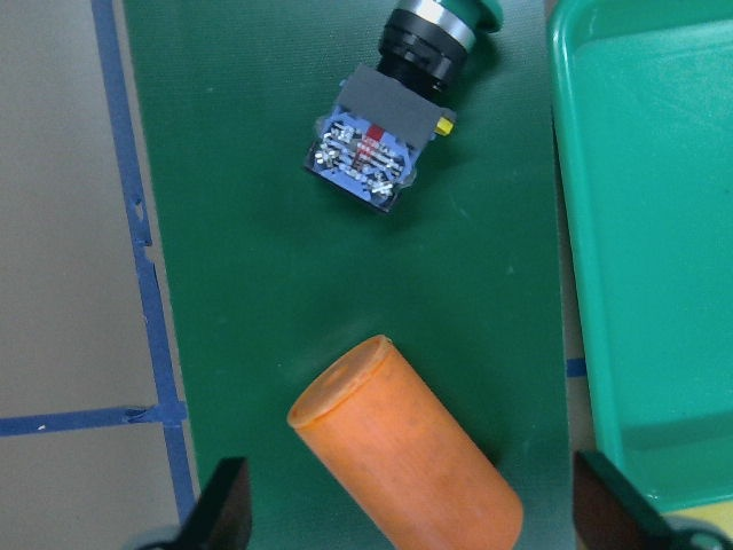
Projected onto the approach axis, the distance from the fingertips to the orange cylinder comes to 12 millimeters.
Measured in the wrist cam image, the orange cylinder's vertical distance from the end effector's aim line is 10 millimeters up.
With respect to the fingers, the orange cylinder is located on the left.
